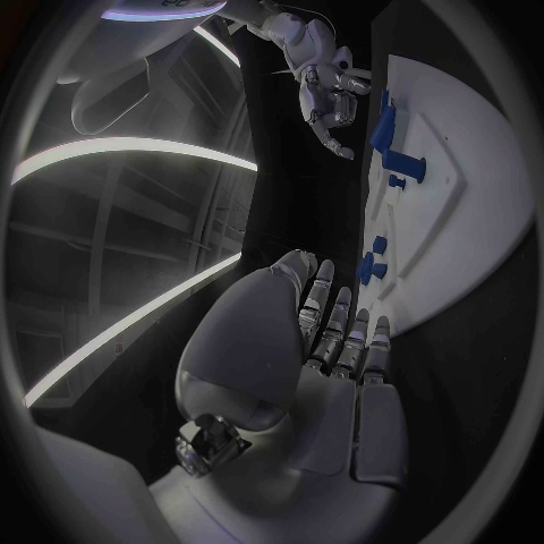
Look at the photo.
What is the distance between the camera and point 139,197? Around 150.6 cm.
